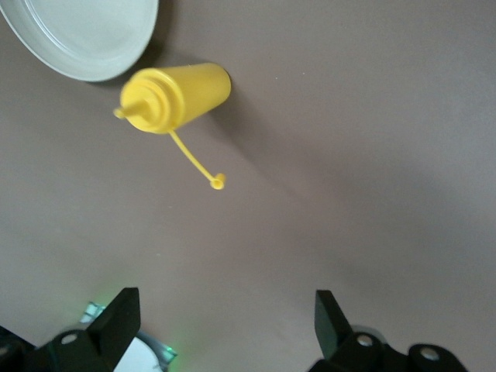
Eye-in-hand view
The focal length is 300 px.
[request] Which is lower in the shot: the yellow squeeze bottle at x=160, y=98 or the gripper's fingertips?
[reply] The gripper's fingertips
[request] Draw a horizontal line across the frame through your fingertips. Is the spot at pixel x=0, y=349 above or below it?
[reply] Below
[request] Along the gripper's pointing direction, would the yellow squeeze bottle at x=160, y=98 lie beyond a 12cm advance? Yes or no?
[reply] No
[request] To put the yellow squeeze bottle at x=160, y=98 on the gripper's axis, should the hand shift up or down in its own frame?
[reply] up
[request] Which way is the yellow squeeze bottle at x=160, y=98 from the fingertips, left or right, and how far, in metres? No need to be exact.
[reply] left by 0.06
